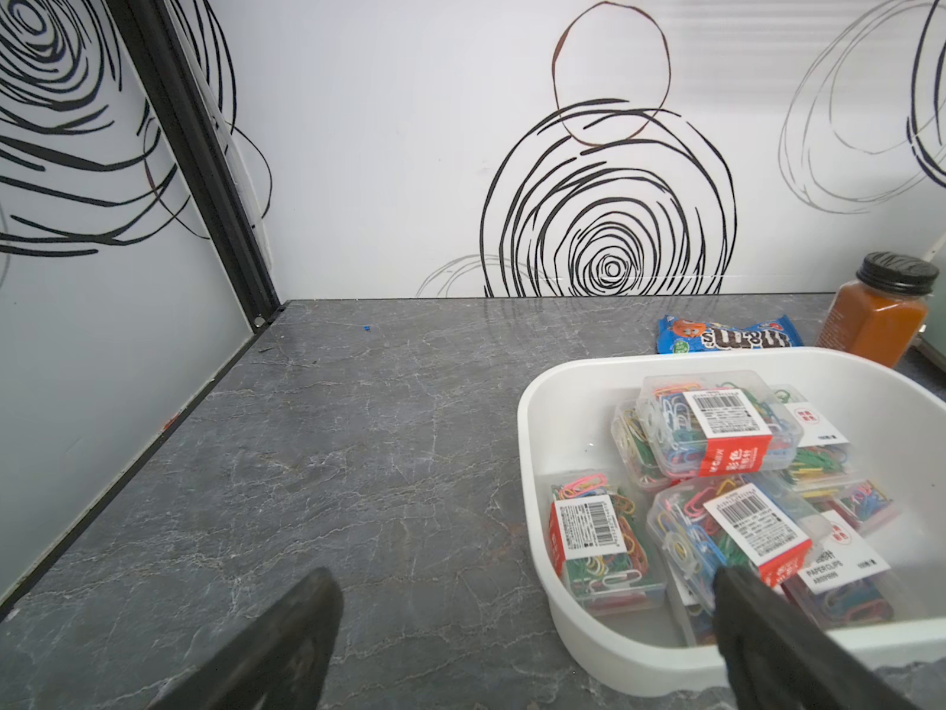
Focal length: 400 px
Query: Splitting the image down the middle, would the right piece hold more or less of the black lid than the left piece?
Result: More.
Query: If this photo were flipped left to right, which half would the brown jar appear in, right or left?
Result: Left.
Query: Would you disagree or agree with calling it a mistake to say the blue candy packet @ x=685, y=336 is left of the gripper from the camera's view?
Result: Agree.
Query: From the camera's view, which way would the brown jar have to be slid to move it away from the gripper, left or right?
Result: Right.
Query: Which side of the frame should the arm head for if it wants to avoid the blue candy packet @ x=685, y=336: left or right?
Result: Left.
Query: Turn this picture through a full turn: is the black lid then on the left or right of it?
Result: Right.
